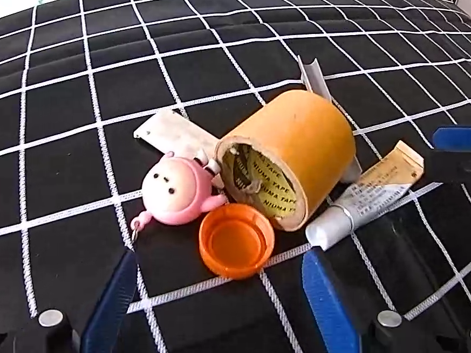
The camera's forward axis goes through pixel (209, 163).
(1) Where in 3D space is the pink round toy, relative to the camera? Use the camera axes x right, y down, z forward and give the answer in centimetres.
Solution: (-1.7, 0.8, 12.9)
(2) Using a camera-centered coordinate system with x right, y down, z forward, where is the yellow tape roll, in centimetres?
Solution: (2.3, -0.3, 11.3)
(3) so where's the flat white packet relative to the camera? x, y, z please, in centimetres, axes x right, y down, z forward.
Solution: (-2.2, -1.7, 16.6)
